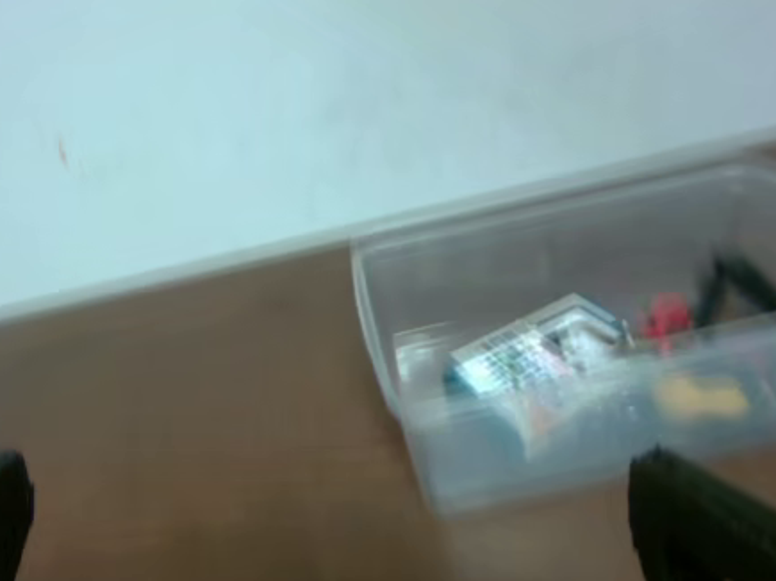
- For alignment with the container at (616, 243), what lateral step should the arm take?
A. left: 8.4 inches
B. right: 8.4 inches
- B
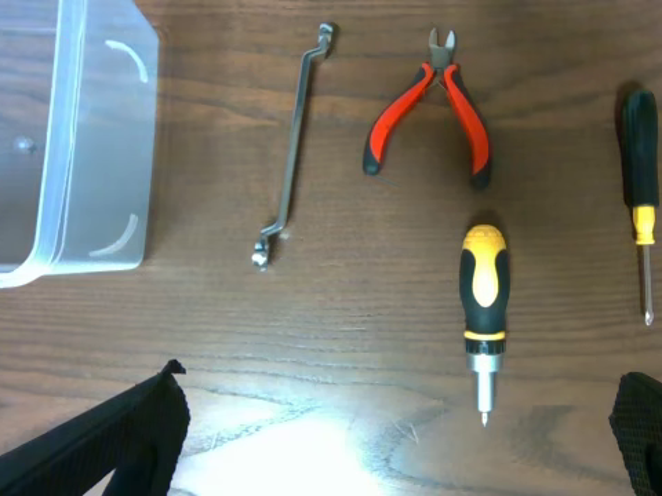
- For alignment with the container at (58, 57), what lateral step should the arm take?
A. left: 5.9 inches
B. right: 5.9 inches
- A
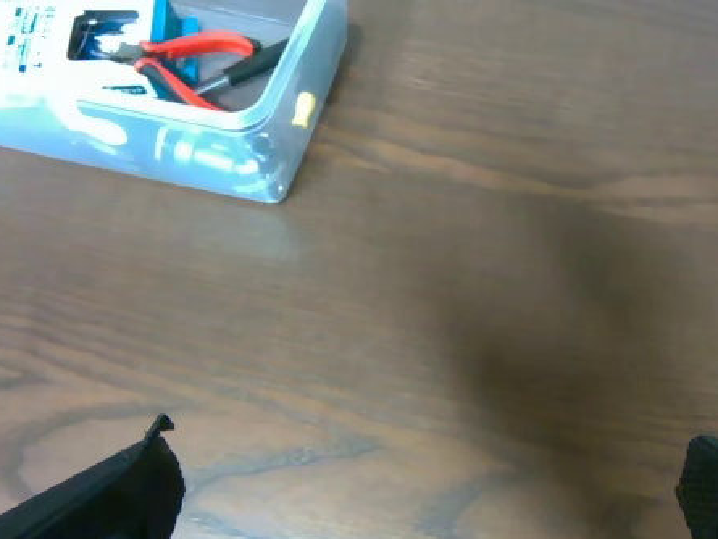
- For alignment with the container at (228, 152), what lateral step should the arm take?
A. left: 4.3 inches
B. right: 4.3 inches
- A
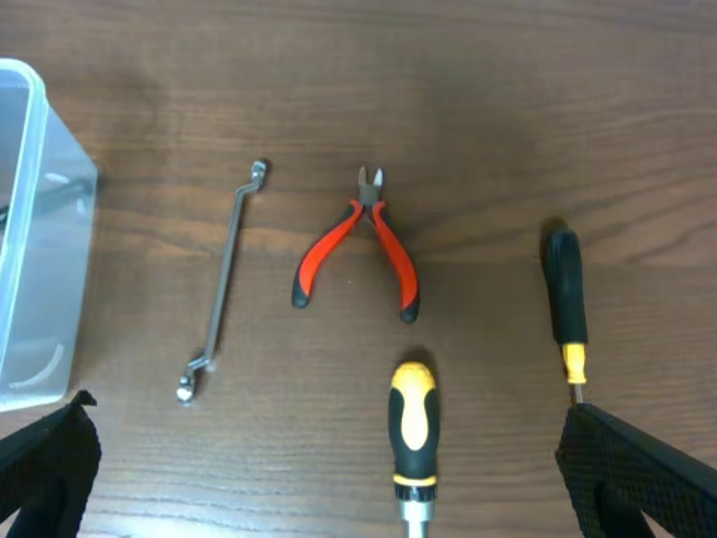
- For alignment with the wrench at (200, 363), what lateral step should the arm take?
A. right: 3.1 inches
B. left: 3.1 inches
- B
